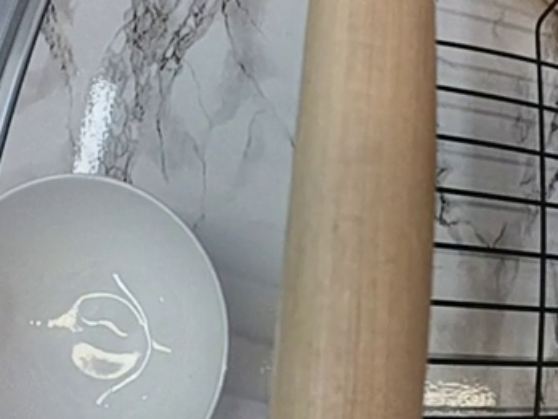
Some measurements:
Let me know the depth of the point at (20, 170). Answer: Roughly 258 mm.
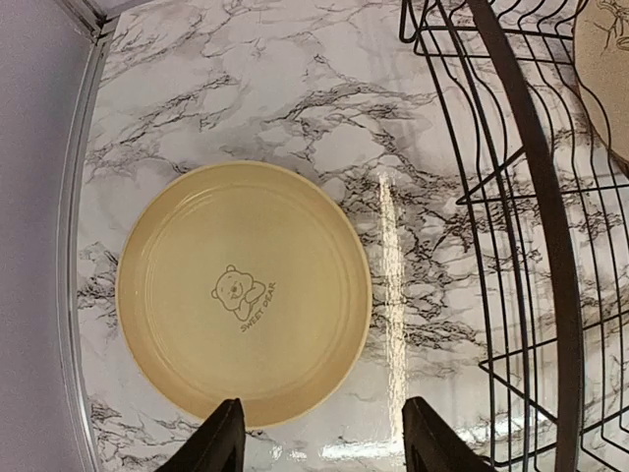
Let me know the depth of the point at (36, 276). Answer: Roughly 271 mm.
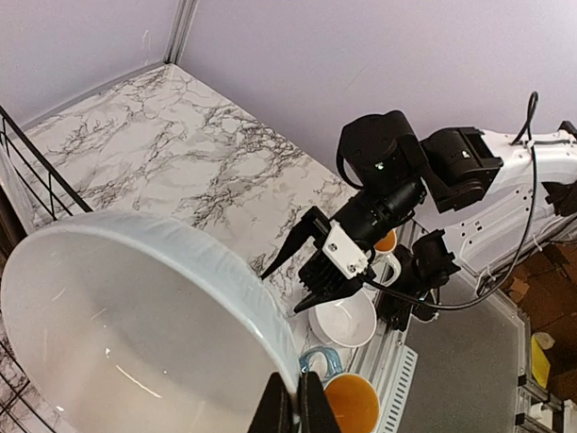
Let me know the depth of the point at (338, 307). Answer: Roughly 498 mm.
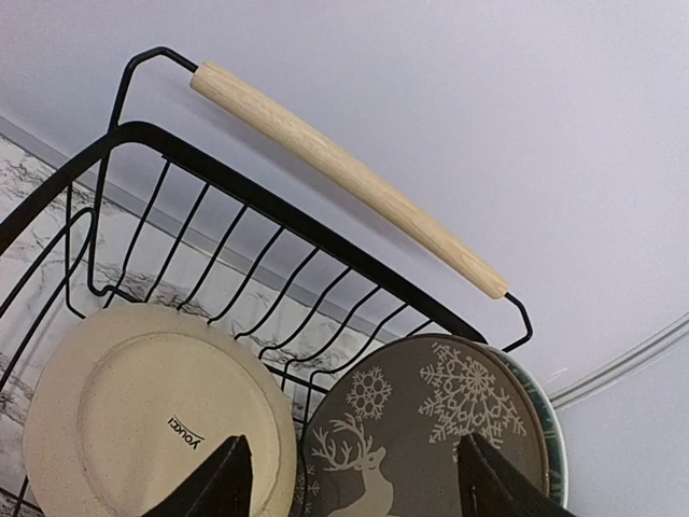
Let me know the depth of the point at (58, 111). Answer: Roughly 262 mm.
